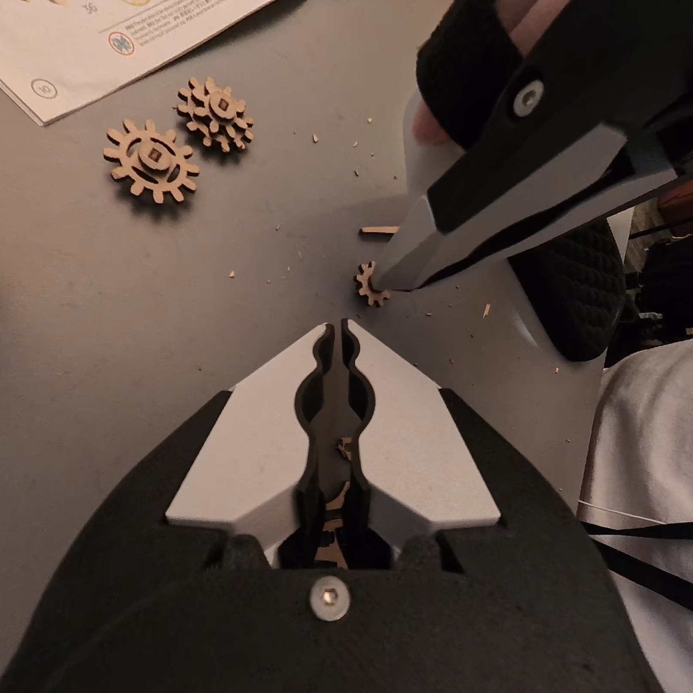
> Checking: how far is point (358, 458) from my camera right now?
About 7.5 centimetres
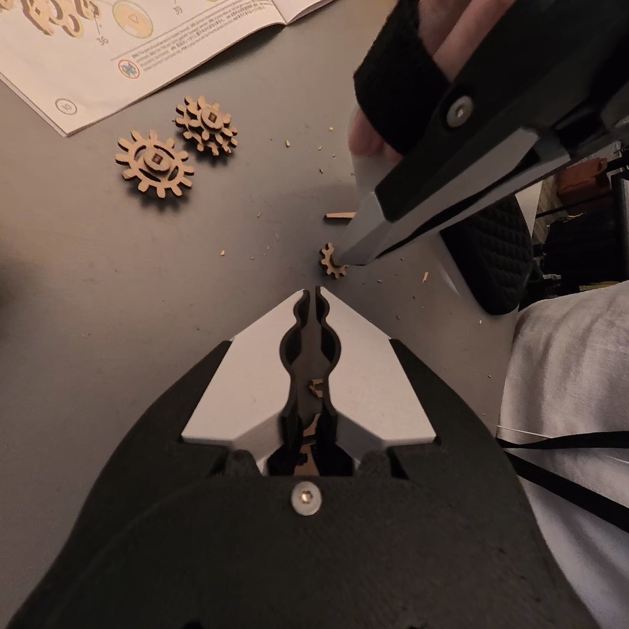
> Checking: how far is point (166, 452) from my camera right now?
About 6.2 centimetres
